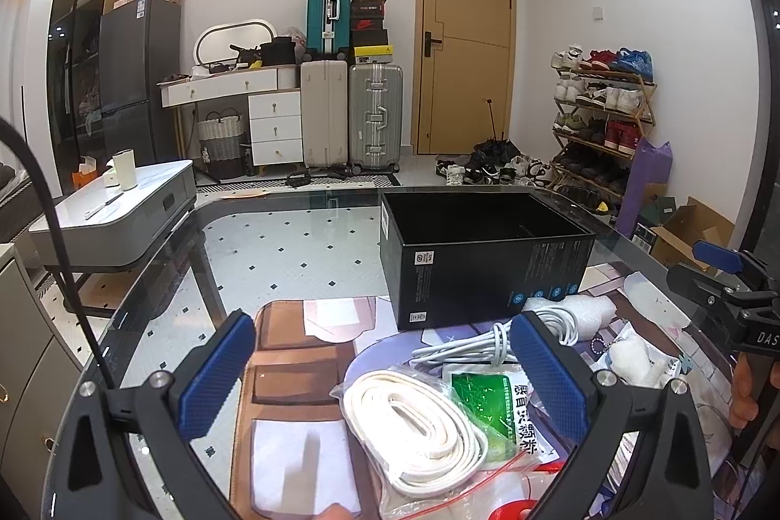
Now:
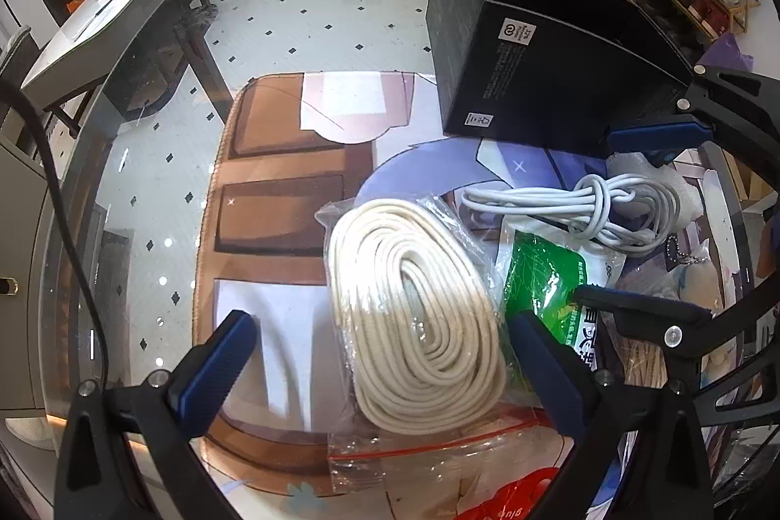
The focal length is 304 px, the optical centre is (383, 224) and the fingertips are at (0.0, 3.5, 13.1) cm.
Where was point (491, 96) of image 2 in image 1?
[420, 299]
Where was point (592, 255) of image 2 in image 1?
[512, 372]
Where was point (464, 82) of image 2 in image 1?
[402, 296]
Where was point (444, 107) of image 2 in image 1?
[396, 313]
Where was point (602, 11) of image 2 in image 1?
[501, 211]
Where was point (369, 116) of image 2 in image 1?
[349, 326]
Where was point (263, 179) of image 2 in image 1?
[284, 363]
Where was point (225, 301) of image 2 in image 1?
[262, 433]
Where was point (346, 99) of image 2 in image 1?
[333, 316]
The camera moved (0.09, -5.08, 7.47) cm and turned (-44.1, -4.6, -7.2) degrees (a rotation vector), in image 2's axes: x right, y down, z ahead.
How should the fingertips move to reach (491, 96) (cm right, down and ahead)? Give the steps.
Match in image 1: (420, 299)
Lens distortion: too large to triangulate
Estimated depth ≈ 12.0 cm
Right of the camera ≈ 4.8 cm
Down from the camera ≈ -5.6 cm
Offset = (right, down, depth) - fingertips = (4.8, -5.6, 12.0) - (0.0, 3.5, 13.1) = (4.8, -9.1, -1.1) cm
If I closed now, would that point be between the fingertips? no
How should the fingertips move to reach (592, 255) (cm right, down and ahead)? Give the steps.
Match in image 1: (512, 372)
Lens distortion: too large to triangulate
Estimated depth ≈ 12.2 cm
Right of the camera ≈ 10.1 cm
Down from the camera ≈ 1.5 cm
Offset = (right, down, depth) - fingertips = (10.1, 1.5, 12.2) - (0.0, 3.5, 13.1) = (10.1, -2.0, -0.9) cm
If I closed now, would that point be between the fingertips? no
